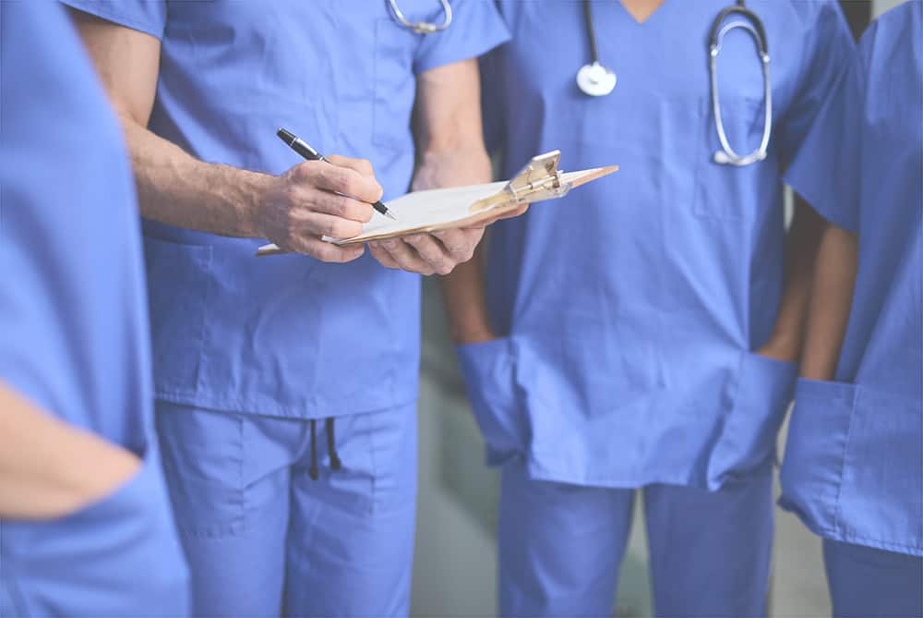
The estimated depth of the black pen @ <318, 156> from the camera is 4.0 ft.
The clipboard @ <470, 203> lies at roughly 3.8 ft from the camera.
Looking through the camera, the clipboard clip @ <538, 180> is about 3.6 ft away.
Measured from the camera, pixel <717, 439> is 4.8 ft away.
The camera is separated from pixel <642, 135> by 4.7 ft.
